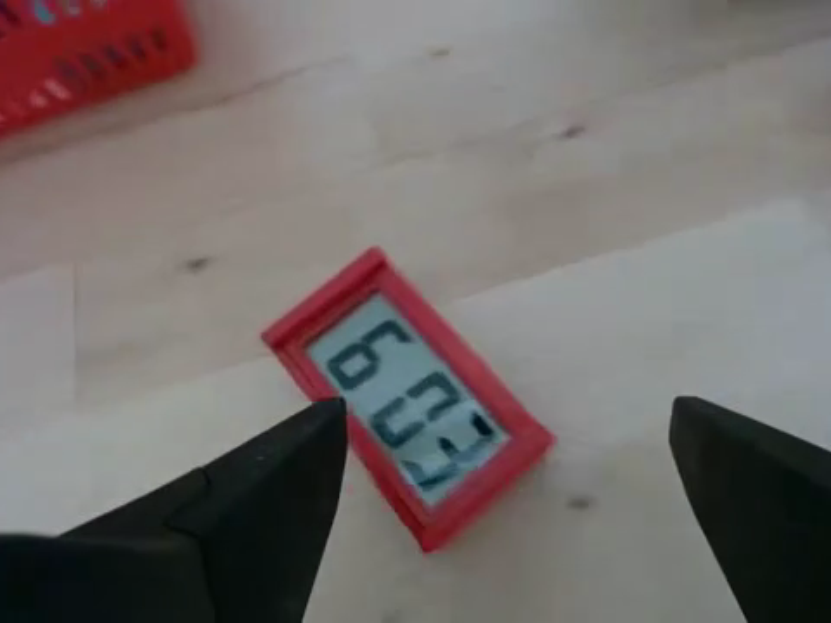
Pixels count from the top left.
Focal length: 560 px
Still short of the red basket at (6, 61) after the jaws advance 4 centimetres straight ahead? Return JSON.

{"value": true}

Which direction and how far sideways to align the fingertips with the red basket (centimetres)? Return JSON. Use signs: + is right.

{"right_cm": -13.0}

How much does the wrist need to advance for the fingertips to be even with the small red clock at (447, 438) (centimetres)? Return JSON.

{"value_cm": 1.0}

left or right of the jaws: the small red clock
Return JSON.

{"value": "left"}

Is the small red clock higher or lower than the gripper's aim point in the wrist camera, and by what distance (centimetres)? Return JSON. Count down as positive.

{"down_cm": 1.1}

